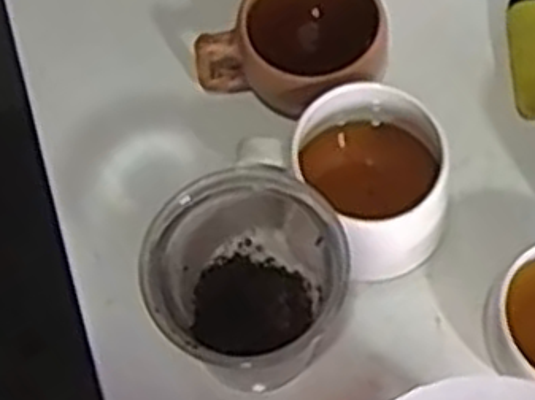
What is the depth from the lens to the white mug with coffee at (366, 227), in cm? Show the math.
Edges: (305, 109), (436, 246)
Actual size across the line of sight ≈ 10.0 cm
Apparent size = √((436 - 305)² + (246 - 109)²) = 190 px
Focal length ≈ 1020 px
Depth = focal length × actual size / apparent size = 1020 × 10.0 / 190 = 53.7 cm
